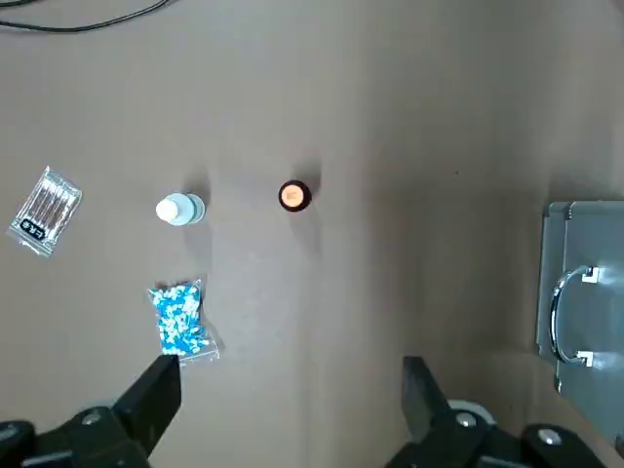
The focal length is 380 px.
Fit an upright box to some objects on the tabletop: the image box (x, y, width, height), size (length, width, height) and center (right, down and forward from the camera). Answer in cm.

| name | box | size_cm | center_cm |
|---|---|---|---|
| white bottle | [156, 193, 50, 33] | [4.3, 3.7, 10.1] | [-18.7, -3.6, 55.8] |

